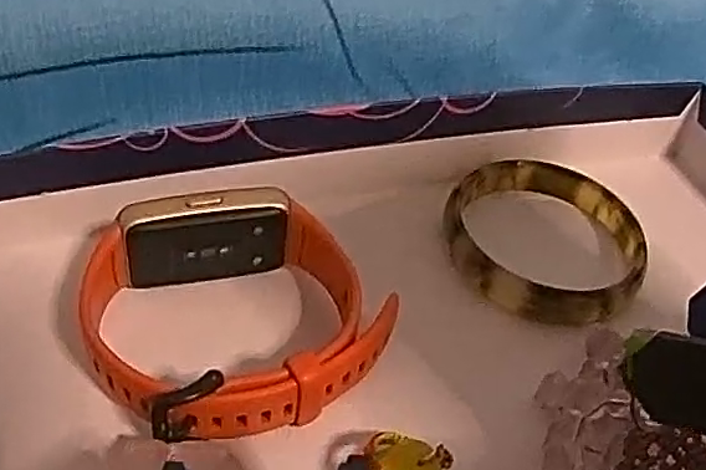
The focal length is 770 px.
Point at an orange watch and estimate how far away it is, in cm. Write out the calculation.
Pixel: (244, 230)
Edges: (119, 214), (320, 412)
Span in pixels = √((320 - 119)² + (412 - 214)²) = 282 px
Real span ≈ 6.7 cm
Distance from the camera = focal length · real span / span in pixels = 770 · 6.7 / 282 = 18.3 cm
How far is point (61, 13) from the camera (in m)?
0.242
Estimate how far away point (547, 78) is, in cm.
29.0
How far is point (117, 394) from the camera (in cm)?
16.5
